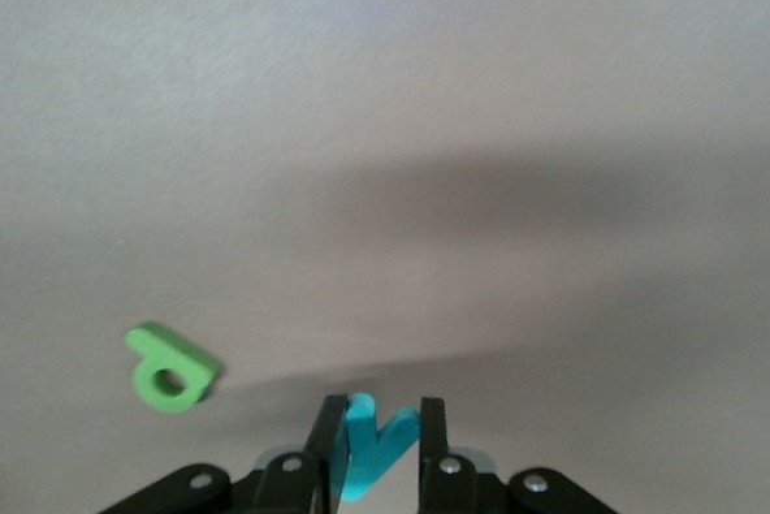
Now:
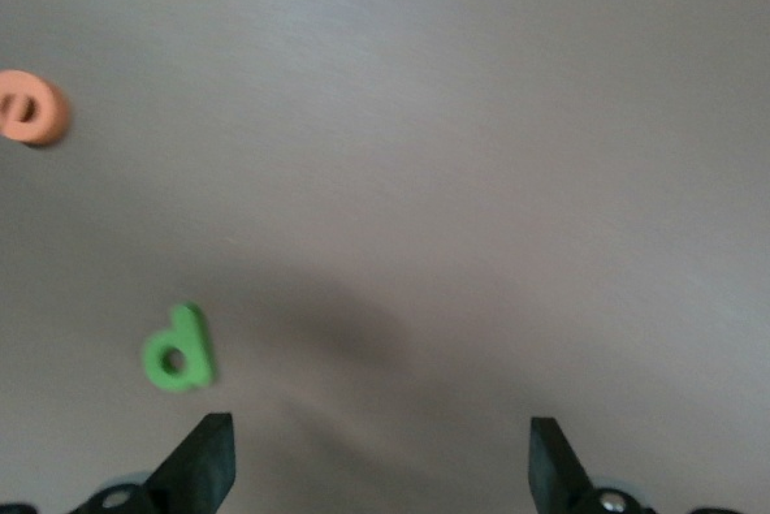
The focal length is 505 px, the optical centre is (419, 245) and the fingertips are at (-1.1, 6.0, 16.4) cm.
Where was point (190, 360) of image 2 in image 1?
[183, 373]
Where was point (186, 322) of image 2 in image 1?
[147, 341]
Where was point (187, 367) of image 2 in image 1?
[186, 379]
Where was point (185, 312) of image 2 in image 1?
[140, 333]
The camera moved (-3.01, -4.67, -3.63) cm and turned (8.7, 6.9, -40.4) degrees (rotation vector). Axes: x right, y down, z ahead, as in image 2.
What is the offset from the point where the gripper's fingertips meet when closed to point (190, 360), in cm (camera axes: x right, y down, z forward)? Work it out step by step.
In image 1: (183, 373)
Lens distortion: small
Without the rotation = (183, 373) rotated by (-8.7, -6.9, 40.4) degrees = (44, 236)
Shift in x = 44 - 190 = -146 px
Pixels from centre = 44 - 419 = -375 px
Depth = (focal length * move right - pixels from centre * move ahead) / shift = (505 * (-3.01) - (-375) * (-3.63)) / (-146) = (-1520.05 - 1361.25) / (-146) = -2881.3 / (-146) = 19.7 cm
Right of the camera = (x - centre x) * depth / focal length = (190 - 419) * 19.7 / 505 = -8.9 cm
Down from the camera = (y - centre y) * depth / focal length = (360 - 245) * 19.7 / 505 = 4.5 cm
From the fingertips = (right, down, depth) - fingertips = (-8.9, 4.5, 19.7) - (-1.1, 6.0, 16.4) = (-7.8, -1.5, 3.3) cm
Is that point where the fingertips would close? no
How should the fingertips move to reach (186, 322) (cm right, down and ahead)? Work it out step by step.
In image 1: (147, 341)
Lens distortion: small
Without the rotation = (147, 341) rotated by (-8.7, -6.9, 40.4) degrees = (39, 184)
Shift in x = 39 - 186 = -147 px
Pixels from centre = 39 - 419 = -380 px
Depth = (focal length * move right - pixels from centre * move ahead) / shift = (505 * (-3.01) - (-380) * (-3.63)) / (-147) = (-1520.05 - 1379.4) / (-147) = -2899.45 / (-147) = 19.7 cm
Right of the camera = (x - centre x) * depth / focal length = (186 - 419) * 19.7 / 505 = -9.1 cm
Down from the camera = (y - centre y) * depth / focal length = (322 - 245) * 19.7 / 505 = 3.0 cm
From the fingertips = (right, down, depth) - fingertips = (-9.1, 3.0, 19.7) - (-1.1, 6.0, 16.4) = (-8.0, -3.0, 3.3) cm
Is that point where the fingertips would close? no
